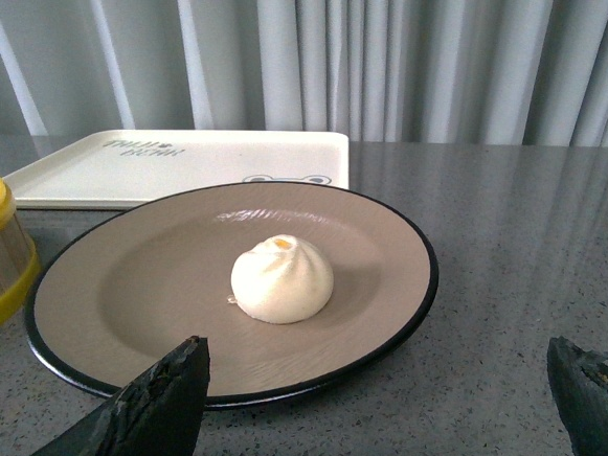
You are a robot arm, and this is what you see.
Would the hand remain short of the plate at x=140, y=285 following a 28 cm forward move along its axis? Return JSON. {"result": false}
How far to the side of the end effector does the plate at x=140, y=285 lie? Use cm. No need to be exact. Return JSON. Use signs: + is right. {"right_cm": -14}
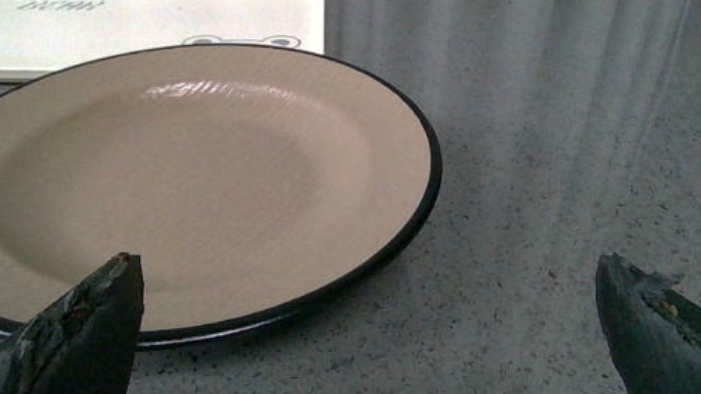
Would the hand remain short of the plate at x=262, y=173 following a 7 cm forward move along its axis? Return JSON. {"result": true}
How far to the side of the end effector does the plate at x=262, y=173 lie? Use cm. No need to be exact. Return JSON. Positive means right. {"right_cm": -3}
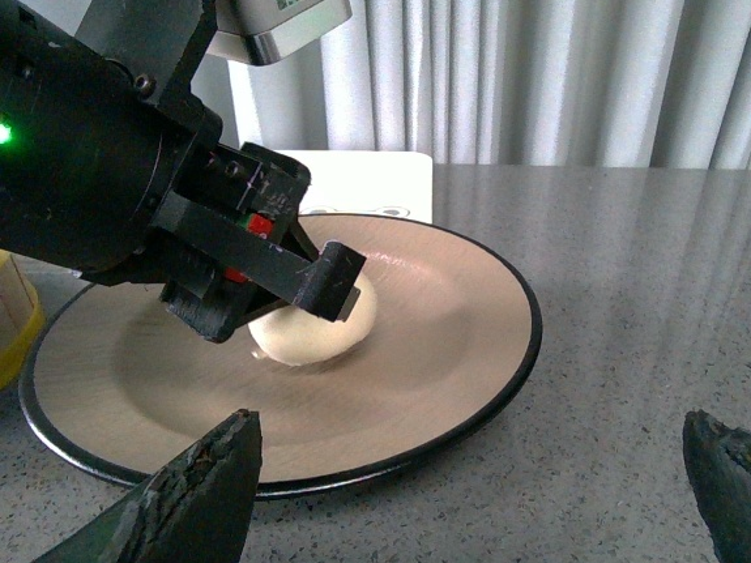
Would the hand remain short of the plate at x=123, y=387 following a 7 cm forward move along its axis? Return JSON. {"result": true}
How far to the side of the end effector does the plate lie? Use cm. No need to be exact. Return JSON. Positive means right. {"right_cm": -14}
